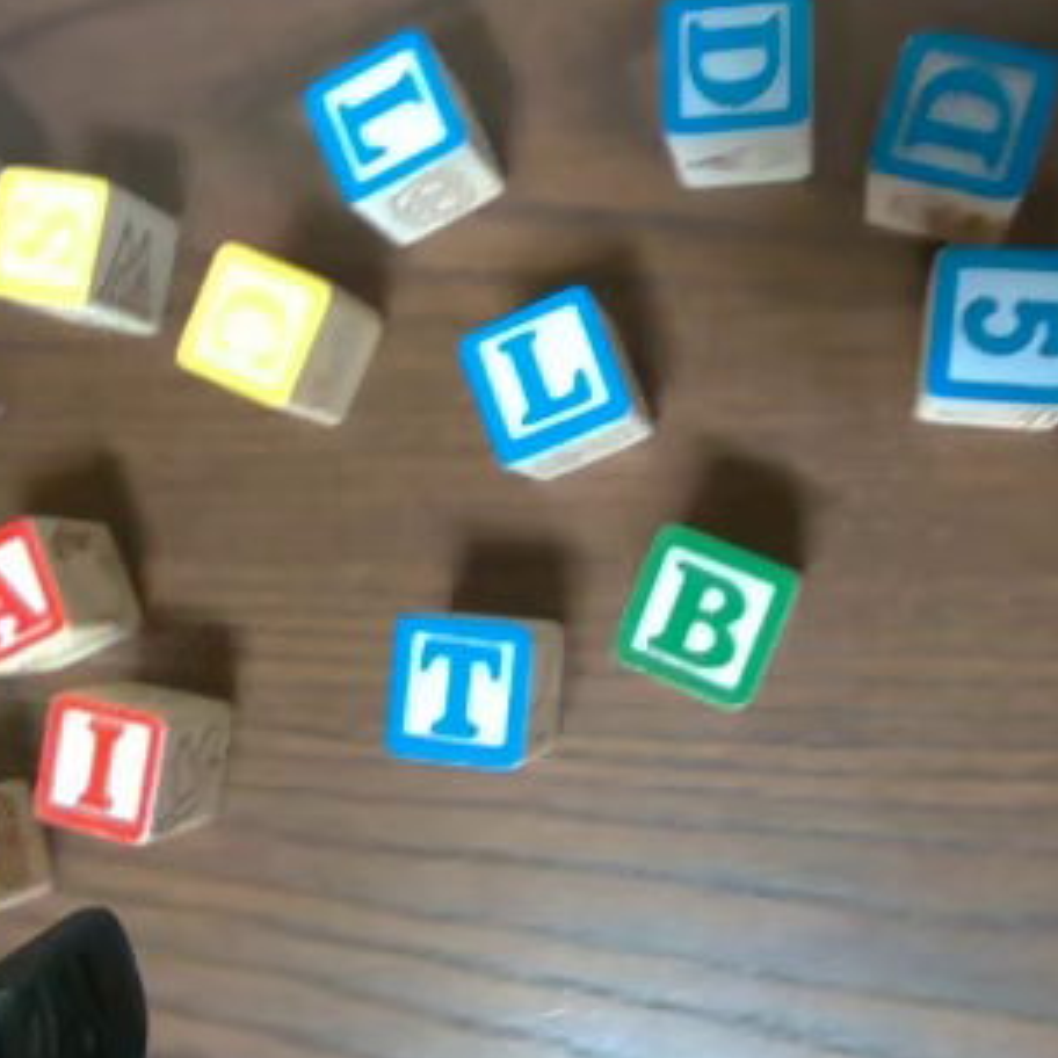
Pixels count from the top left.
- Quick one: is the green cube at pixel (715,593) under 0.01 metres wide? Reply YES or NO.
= NO
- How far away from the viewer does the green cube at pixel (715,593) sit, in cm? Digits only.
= 22.8
